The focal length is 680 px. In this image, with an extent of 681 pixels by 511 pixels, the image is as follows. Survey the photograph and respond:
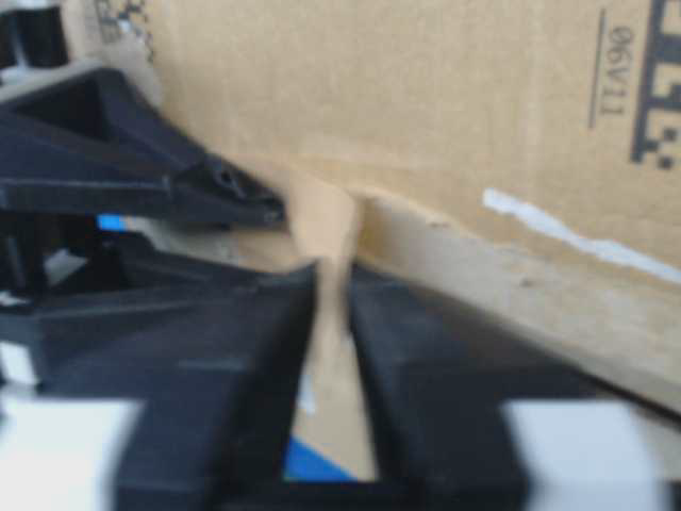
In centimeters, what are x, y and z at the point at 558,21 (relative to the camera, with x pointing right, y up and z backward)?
(3.1, 3.1, -9.2)

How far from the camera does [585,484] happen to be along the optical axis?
60 mm

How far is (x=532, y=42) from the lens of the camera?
0.10 m

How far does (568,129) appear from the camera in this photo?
9.7 cm

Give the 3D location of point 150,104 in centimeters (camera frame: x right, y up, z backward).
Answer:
(-4.8, 3.9, -18.1)

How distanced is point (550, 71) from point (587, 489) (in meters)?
0.06

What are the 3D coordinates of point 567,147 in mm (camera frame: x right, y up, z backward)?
(35, 15, -98)

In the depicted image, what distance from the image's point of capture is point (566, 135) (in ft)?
0.32

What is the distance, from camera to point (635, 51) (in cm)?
8.6

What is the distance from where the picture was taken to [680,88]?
84 mm

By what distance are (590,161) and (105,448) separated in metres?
0.07

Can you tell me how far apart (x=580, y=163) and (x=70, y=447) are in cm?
7.6

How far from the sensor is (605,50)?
89 mm

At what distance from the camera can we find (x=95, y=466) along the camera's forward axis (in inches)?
2.42

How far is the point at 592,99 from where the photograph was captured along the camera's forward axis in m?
0.09
